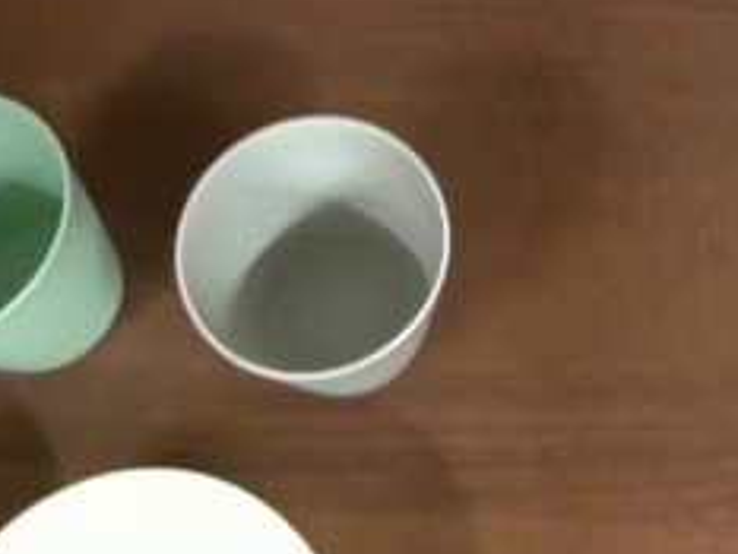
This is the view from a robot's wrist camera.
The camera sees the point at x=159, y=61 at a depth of 41.5 cm.
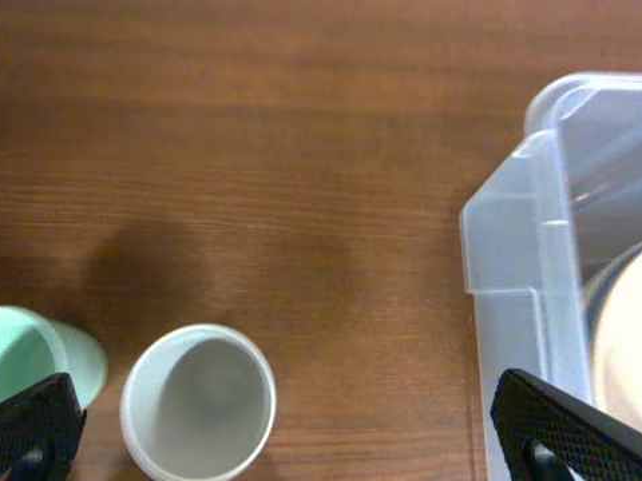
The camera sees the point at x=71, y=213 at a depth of 31.5 cm.
